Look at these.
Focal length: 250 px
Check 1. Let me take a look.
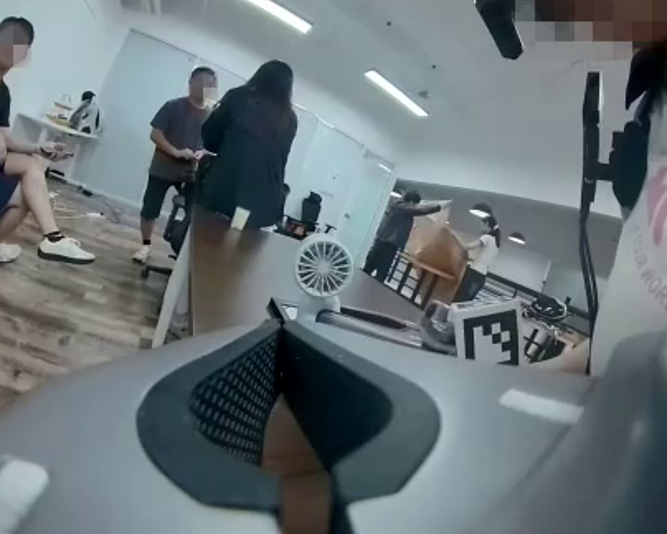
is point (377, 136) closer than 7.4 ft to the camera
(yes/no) no
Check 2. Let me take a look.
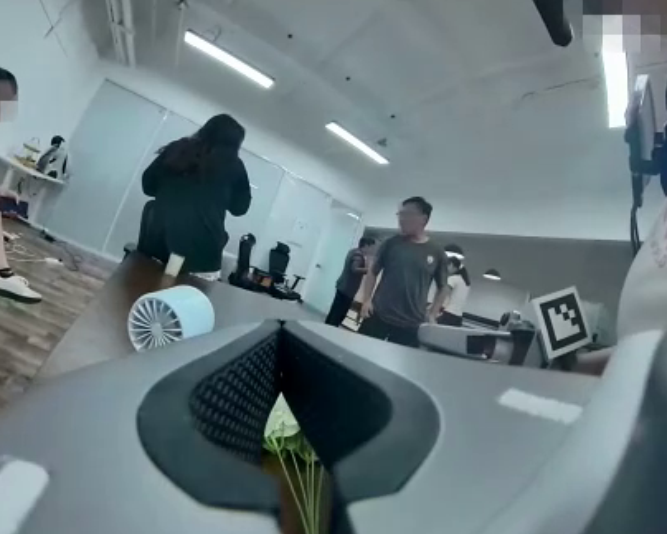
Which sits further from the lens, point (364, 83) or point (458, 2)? point (364, 83)
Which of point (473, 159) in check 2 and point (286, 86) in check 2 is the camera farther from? point (473, 159) in check 2
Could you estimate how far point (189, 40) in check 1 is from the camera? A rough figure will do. 7 ft
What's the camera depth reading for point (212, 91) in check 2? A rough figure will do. 10 ft
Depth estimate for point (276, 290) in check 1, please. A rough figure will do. 2 ft
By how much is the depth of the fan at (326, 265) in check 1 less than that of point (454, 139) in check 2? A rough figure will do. 12 ft
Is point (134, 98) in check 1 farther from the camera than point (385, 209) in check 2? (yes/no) no
